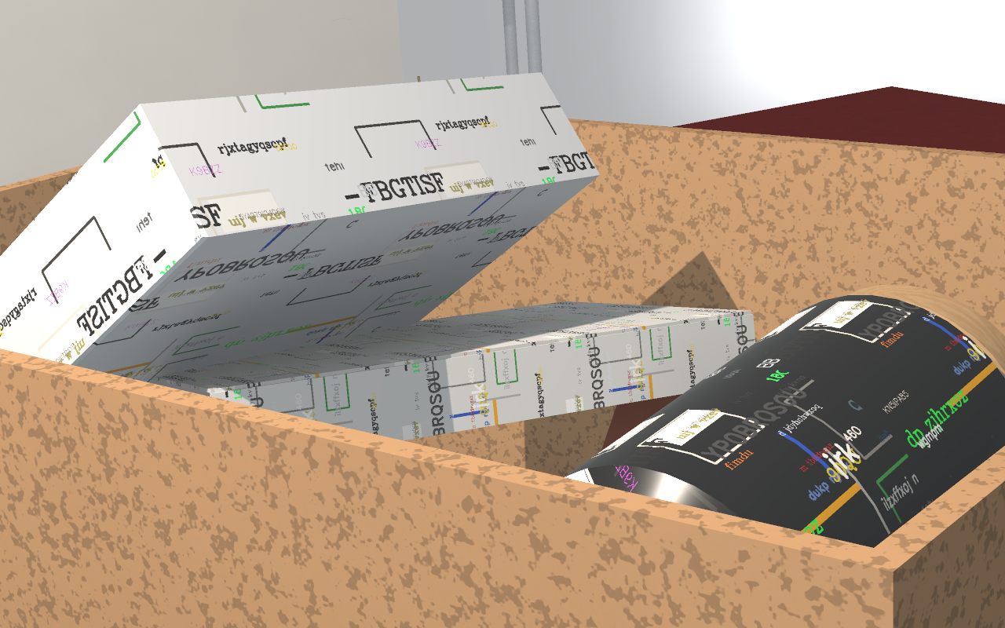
Range to the book at 484,367, in centimetres?
Answer: Approximately 51.3 cm
What depth would a depth sensor at the camera report for the box at 283,220, in centimetres?
Answer: Approximately 46.1 cm
What's the depth of the surface at 542,231 in this frame, in centimetres?
Answer: Approximately 69.7 cm
Farther one, the surface at 505,372 or the surface at 481,320?
Answer: The surface at 481,320
Which of the surface at 436,312 and the surface at 303,287 is at the greater distance from the camera?
Answer: The surface at 436,312
